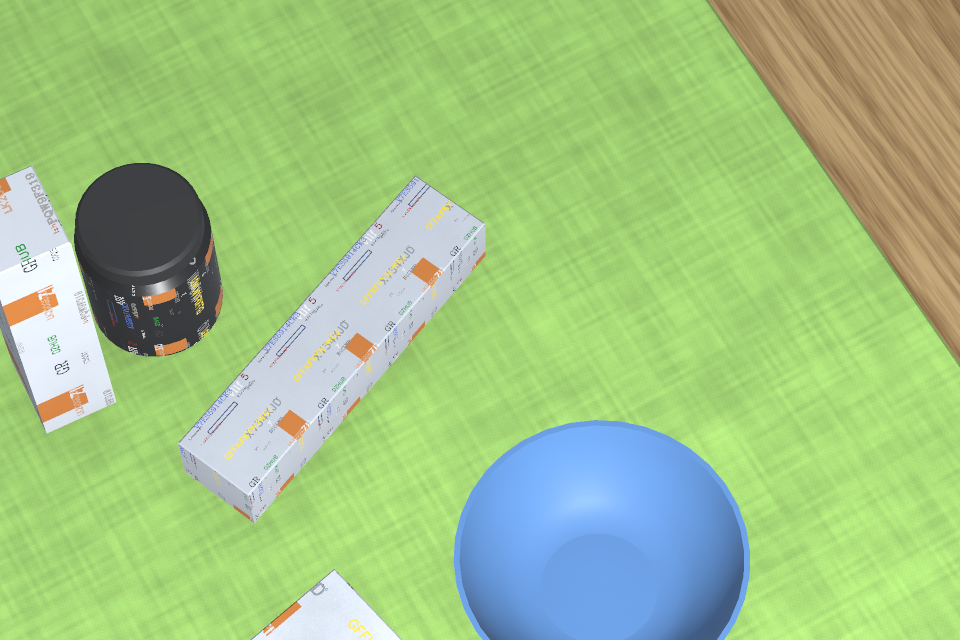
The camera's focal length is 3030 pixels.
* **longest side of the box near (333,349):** 0.20 m
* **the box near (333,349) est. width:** 0.06 m
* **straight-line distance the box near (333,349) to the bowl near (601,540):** 0.17 m
